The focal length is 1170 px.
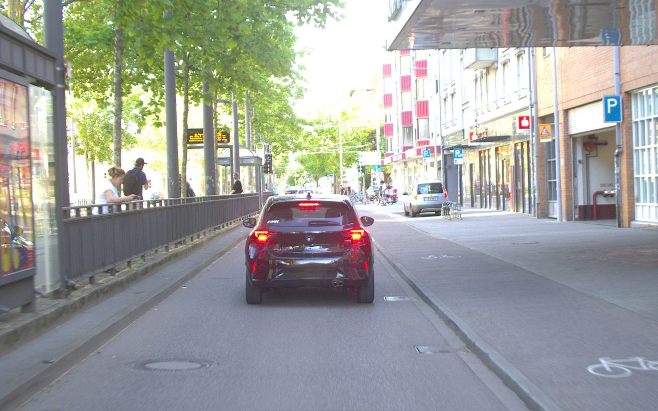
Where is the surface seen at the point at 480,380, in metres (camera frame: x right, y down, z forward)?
(1.28, 1.48, 9.77)

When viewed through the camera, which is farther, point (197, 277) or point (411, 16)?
point (411, 16)

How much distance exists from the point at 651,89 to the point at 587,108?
732cm

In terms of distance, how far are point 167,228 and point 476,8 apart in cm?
647

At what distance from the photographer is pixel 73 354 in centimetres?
1029

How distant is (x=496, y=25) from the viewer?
22166mm

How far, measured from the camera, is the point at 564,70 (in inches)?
1622

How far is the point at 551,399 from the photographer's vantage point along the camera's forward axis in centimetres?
848

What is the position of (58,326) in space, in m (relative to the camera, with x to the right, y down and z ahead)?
(-2.60, 1.20, 11.35)

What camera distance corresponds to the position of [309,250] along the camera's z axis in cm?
1457

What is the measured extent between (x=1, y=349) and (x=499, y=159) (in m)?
49.5

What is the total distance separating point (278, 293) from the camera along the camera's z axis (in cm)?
1450

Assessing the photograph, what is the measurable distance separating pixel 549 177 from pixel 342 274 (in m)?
32.2

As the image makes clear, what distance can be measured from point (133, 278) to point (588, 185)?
1092 inches

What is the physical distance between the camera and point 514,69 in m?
52.5

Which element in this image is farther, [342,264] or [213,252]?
[213,252]

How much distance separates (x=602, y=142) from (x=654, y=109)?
865cm

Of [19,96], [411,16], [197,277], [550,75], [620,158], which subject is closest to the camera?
[19,96]

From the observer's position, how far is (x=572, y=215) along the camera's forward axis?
136 ft

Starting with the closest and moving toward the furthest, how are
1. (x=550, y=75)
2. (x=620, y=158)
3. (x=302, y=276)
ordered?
(x=302, y=276) → (x=620, y=158) → (x=550, y=75)

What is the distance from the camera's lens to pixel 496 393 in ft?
30.1

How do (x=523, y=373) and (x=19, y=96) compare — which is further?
(x=19, y=96)

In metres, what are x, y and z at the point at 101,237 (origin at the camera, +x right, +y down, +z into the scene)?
(-2.78, 0.45, 14.49)
